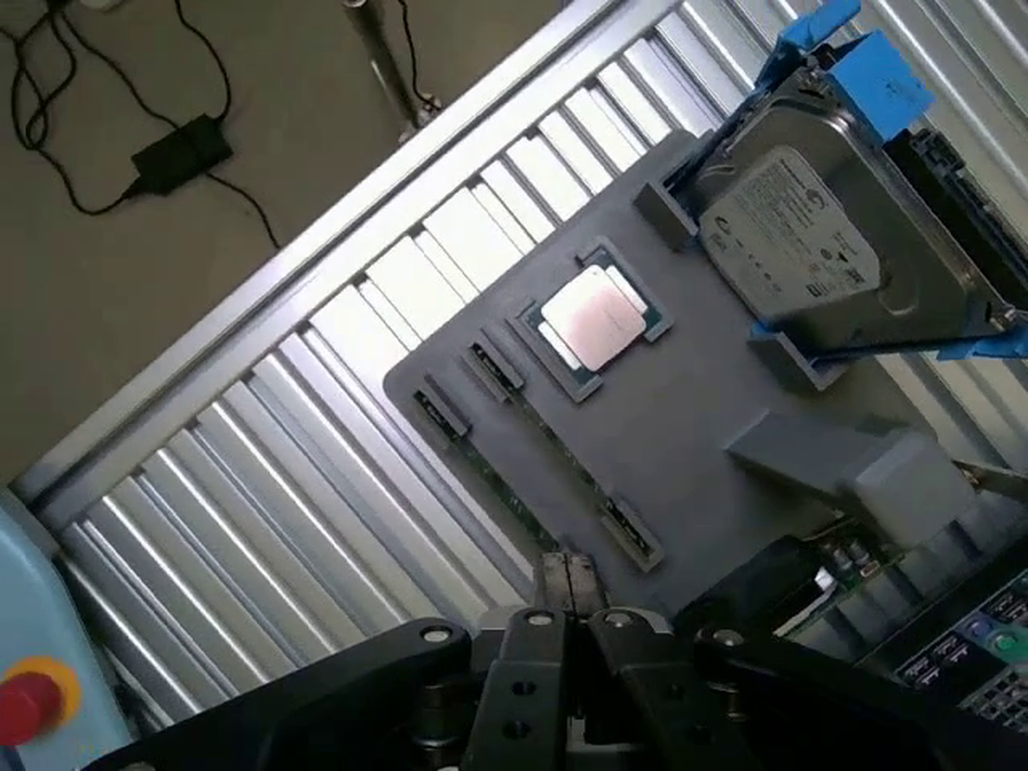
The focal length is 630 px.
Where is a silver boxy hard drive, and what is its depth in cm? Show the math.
Position in the image: (802, 241)
Edge pixels: (735, 125), (908, 343)
Size in the image = sqrt((908 - 735)**2 + (343 - 125)**2) = 278 px
Real size ~ 10.0 cm
Depth = focal length * real size / size in the image = 630 * 10.0 / 278 = 22.7 cm
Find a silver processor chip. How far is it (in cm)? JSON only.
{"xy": [595, 317], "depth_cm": 31.2}
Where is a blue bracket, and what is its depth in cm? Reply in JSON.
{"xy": [874, 74], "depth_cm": 17.0}
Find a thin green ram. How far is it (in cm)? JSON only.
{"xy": [508, 495], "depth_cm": 32.9}
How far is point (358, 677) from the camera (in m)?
0.090
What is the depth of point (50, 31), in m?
1.182
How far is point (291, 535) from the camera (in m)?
0.341
